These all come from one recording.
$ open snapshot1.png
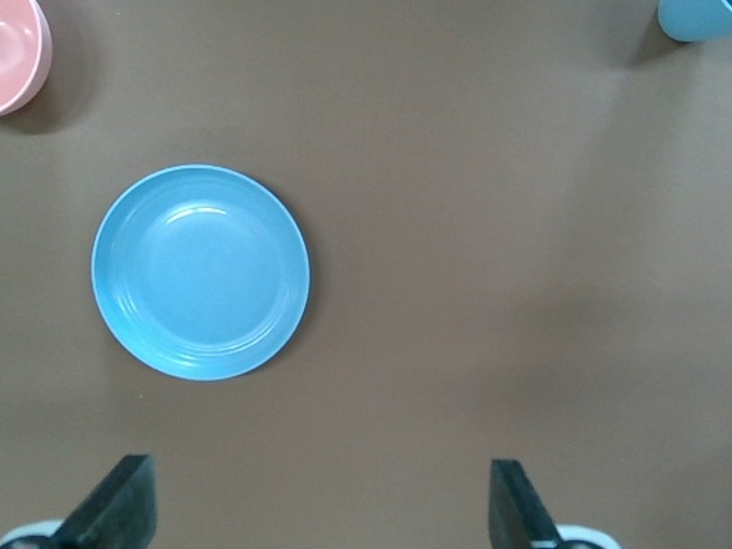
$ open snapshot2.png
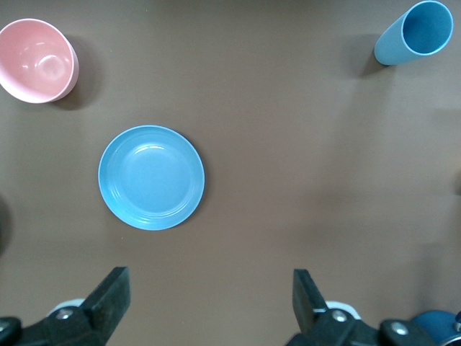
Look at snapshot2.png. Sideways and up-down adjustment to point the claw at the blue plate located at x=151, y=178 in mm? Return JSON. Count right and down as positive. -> {"right_mm": -141, "down_mm": -8}
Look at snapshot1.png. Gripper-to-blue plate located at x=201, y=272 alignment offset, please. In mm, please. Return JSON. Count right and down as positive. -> {"right_mm": -139, "down_mm": -10}
